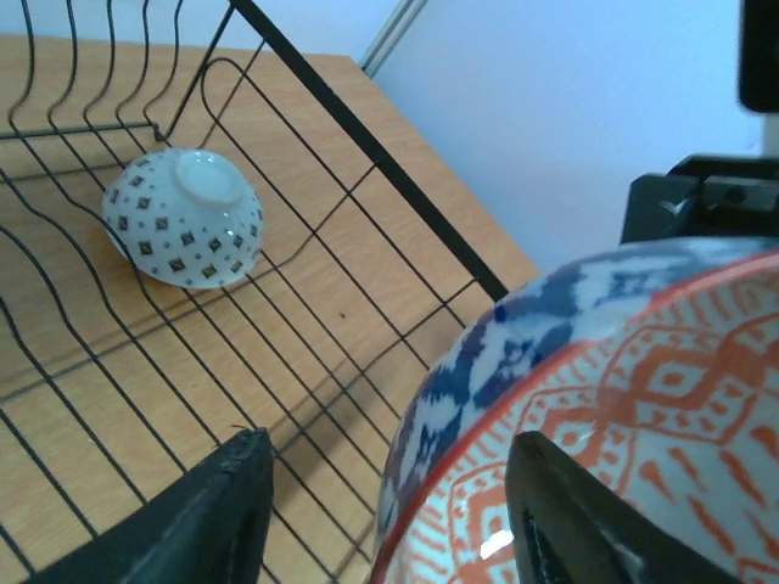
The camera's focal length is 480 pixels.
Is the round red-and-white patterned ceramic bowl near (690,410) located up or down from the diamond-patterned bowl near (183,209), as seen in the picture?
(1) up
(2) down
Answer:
(2) down
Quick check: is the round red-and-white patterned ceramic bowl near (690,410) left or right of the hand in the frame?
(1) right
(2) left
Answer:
(1) right
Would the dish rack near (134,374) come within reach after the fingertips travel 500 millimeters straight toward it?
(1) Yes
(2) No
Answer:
(1) Yes
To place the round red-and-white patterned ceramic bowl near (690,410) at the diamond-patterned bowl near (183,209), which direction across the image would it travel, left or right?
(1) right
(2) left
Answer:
(2) left
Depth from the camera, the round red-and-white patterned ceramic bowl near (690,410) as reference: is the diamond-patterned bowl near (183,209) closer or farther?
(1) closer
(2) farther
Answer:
(2) farther
